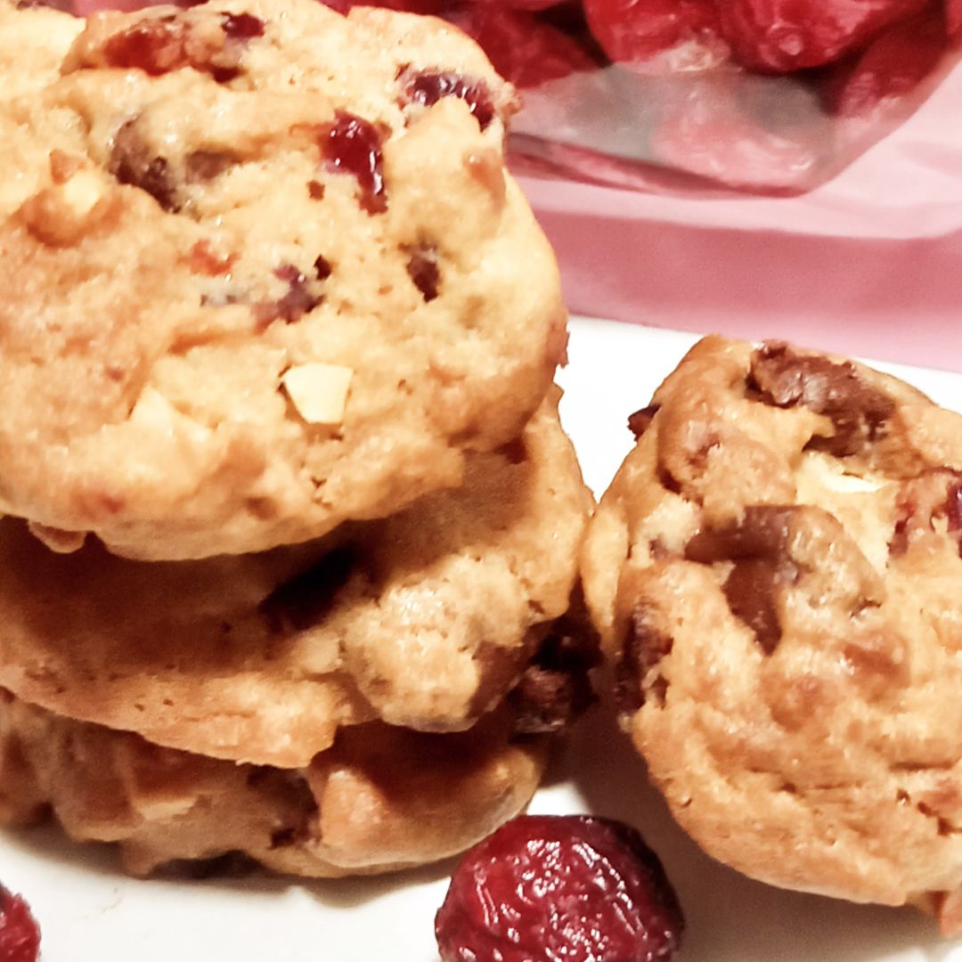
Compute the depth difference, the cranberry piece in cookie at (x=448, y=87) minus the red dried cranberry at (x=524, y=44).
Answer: -0.037 m
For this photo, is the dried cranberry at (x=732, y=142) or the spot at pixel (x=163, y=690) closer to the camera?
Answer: the spot at pixel (x=163, y=690)
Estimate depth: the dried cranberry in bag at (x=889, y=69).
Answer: 0.162 m
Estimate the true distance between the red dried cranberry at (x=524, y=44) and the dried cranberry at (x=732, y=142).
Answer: 0.021 m
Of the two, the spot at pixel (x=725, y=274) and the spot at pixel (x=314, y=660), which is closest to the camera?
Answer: the spot at pixel (x=314, y=660)
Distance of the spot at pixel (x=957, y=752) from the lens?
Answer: 0.125 m
